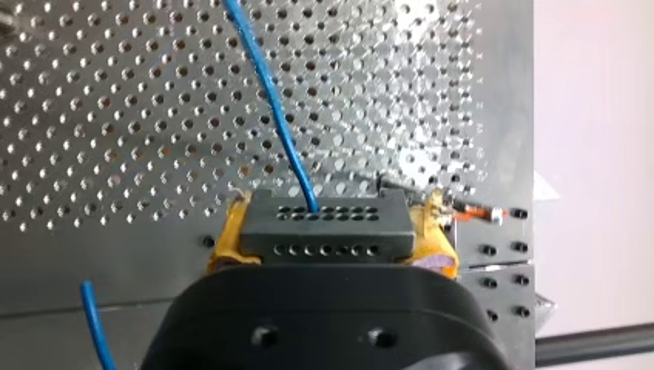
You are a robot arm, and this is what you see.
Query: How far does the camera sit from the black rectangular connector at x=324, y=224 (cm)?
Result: Roughly 11.6 cm.
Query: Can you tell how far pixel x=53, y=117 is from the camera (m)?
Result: Roughly 0.353 m.
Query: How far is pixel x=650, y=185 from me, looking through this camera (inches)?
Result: Roughly 17.5 in.
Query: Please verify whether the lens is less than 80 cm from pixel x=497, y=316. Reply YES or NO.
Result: YES.
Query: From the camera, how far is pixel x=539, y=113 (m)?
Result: Roughly 0.408 m.
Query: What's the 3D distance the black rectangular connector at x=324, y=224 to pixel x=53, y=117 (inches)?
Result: Roughly 12.6 in.
